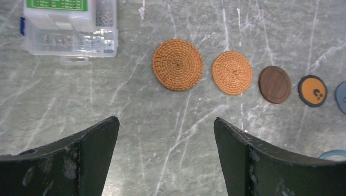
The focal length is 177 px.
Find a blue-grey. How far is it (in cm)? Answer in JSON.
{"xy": [342, 97], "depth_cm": 46.4}
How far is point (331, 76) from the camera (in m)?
0.465
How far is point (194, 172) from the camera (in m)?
0.353
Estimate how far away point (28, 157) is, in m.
0.063
